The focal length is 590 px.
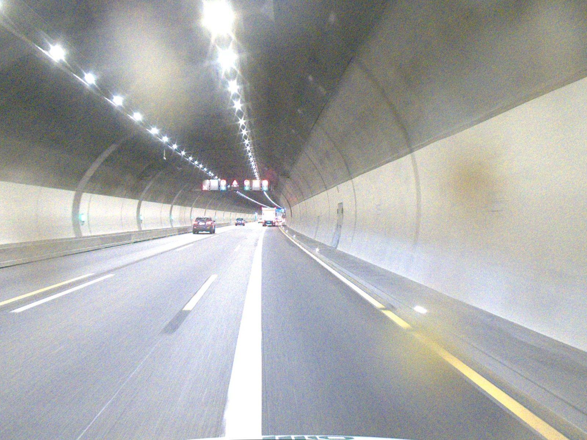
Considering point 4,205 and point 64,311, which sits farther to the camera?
point 4,205

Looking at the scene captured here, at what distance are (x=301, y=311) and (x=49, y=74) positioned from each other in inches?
746

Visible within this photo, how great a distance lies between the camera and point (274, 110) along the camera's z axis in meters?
30.4

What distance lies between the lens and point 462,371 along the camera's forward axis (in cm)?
620

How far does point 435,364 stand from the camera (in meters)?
6.45

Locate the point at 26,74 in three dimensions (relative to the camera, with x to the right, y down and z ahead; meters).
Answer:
(-10.48, -5.45, 22.91)

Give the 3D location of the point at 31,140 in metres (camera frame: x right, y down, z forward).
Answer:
(-12.85, -3.73, 28.66)

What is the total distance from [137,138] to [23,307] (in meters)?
34.1

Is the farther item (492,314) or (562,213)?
(492,314)

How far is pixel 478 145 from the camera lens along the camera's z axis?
10.4 metres

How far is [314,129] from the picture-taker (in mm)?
26539

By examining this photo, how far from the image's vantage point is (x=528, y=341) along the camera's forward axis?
7120mm

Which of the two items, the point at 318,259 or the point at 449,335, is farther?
the point at 318,259

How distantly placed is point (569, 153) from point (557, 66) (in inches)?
41.5

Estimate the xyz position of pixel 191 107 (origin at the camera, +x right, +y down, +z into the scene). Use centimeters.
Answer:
(-646, -681, 3736)

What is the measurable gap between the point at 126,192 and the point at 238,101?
24.0m

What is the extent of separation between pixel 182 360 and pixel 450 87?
710 cm

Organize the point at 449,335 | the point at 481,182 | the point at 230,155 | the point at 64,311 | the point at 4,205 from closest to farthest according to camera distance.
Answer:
the point at 449,335 < the point at 64,311 < the point at 481,182 < the point at 4,205 < the point at 230,155

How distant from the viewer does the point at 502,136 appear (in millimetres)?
9479

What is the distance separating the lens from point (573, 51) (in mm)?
7013

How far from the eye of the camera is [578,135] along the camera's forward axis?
7.34 m

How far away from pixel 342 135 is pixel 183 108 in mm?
18382

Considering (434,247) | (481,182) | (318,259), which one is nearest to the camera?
(481,182)
